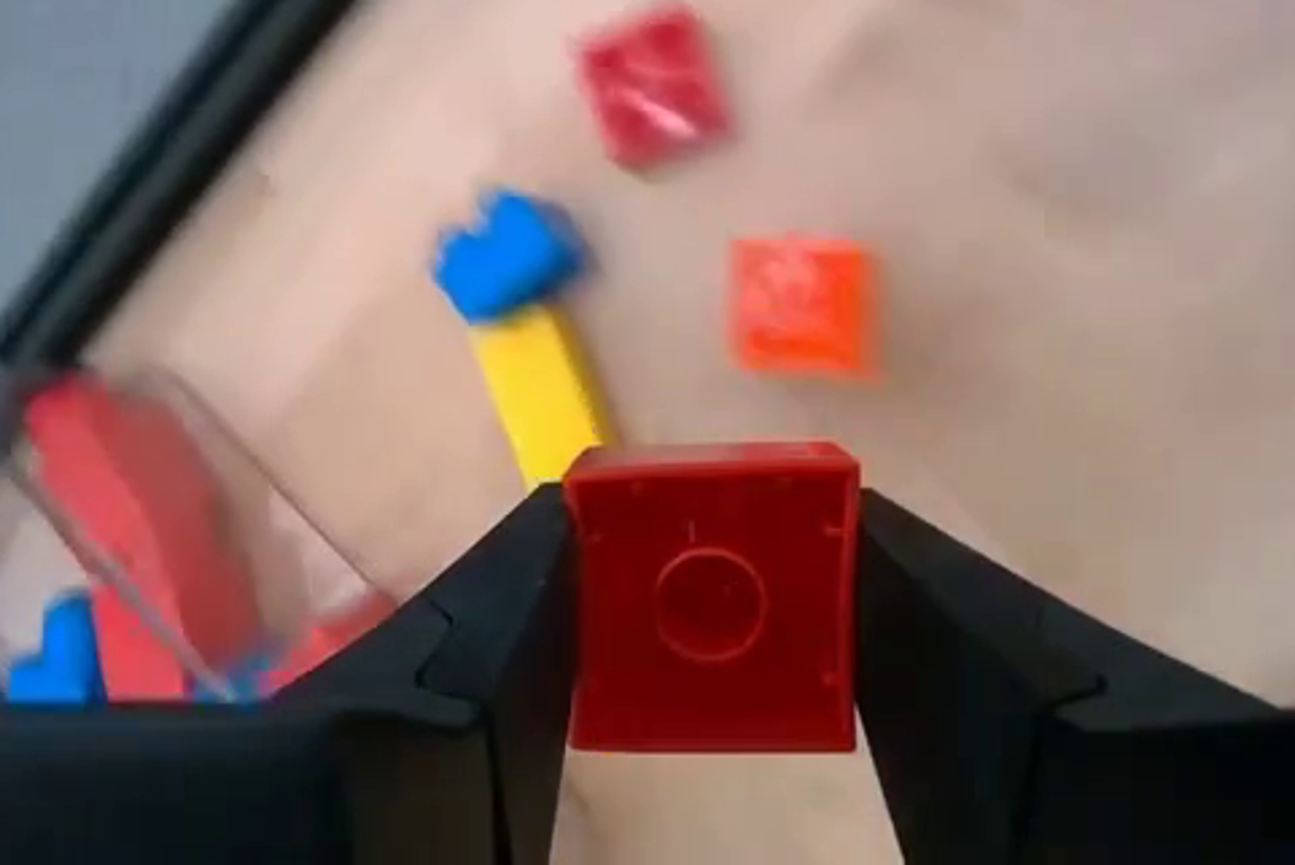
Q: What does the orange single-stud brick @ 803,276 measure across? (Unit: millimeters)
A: 33 mm
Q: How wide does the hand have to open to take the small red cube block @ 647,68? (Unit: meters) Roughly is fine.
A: 0.03 m
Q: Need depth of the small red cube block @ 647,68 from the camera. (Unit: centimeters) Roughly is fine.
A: 23 cm
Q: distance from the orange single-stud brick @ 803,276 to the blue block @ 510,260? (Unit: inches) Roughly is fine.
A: 3 in
